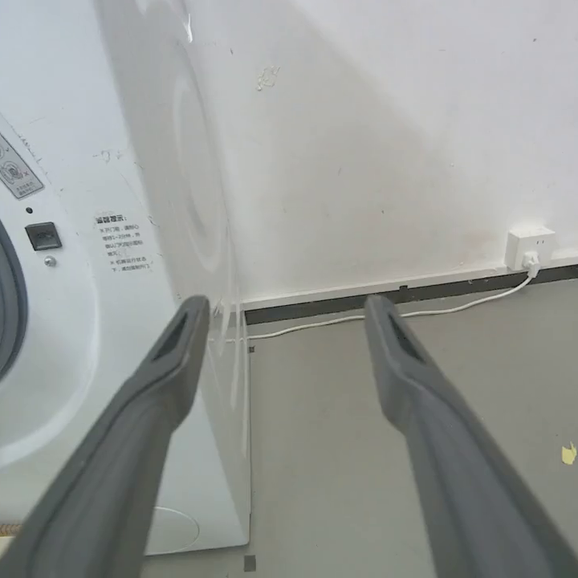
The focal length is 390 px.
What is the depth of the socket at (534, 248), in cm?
92.3
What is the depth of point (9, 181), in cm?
30.2
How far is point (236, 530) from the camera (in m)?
0.53
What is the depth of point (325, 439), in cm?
70.1
